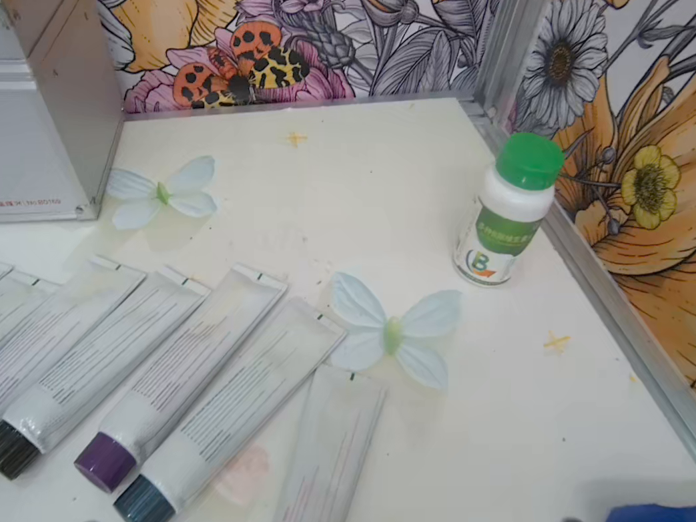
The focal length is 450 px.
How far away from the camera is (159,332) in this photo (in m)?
0.319

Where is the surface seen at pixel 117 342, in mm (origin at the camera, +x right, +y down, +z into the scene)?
(-161, 53, 304)

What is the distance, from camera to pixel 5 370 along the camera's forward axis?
0.910 feet

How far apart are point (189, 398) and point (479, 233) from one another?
0.836 ft

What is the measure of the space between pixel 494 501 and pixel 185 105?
509mm

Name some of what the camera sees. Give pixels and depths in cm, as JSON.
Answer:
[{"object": "green-capped bottle", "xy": [511, 212], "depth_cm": 34.9}, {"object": "tube", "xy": [313, 476], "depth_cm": 26.9}]

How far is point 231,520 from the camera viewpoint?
255 millimetres

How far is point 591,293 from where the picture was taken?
0.426m

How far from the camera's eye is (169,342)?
0.312 m

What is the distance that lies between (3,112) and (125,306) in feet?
0.512

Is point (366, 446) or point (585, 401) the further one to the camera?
point (585, 401)

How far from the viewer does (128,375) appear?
30.4 cm

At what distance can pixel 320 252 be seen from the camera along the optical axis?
410 mm

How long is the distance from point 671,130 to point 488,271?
18.5 cm

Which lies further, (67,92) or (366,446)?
(67,92)

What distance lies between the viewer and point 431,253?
430 millimetres

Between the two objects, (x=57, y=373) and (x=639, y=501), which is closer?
(x=57, y=373)

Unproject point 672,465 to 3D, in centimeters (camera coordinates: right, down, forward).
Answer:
(23.0, 13.6, 32.5)
